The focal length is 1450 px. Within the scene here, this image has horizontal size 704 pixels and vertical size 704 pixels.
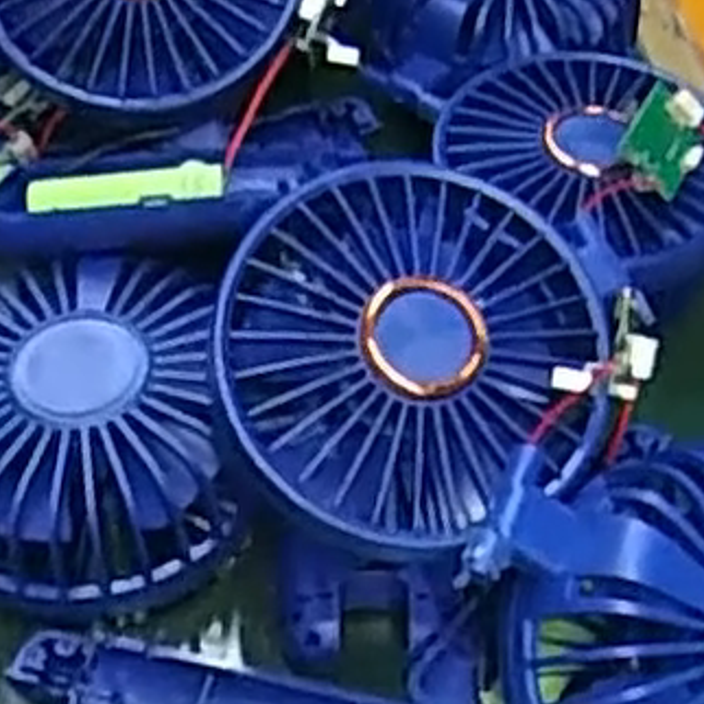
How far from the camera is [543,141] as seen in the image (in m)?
0.40

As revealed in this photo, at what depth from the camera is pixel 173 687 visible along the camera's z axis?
33.6 centimetres

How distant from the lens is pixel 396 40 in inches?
17.49

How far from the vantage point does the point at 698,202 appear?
0.39 m

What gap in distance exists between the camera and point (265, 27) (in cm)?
39.0

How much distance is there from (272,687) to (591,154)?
16.4cm

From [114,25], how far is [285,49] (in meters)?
0.05

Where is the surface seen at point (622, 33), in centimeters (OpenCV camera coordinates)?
(8.7, -10.3, 45.7)

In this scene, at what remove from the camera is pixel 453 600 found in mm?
341

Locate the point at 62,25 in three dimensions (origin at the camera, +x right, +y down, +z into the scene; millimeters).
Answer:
(-79, -89, 402)

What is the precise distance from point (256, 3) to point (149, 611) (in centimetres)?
16.1

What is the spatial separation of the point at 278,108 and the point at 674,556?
209 millimetres

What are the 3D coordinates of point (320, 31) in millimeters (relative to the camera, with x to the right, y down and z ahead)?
(-9, -90, 404)

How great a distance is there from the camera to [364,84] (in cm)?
43.4

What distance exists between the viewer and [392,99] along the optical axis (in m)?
0.44

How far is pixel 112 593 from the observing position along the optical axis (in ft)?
1.12

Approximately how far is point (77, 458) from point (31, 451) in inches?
0.40
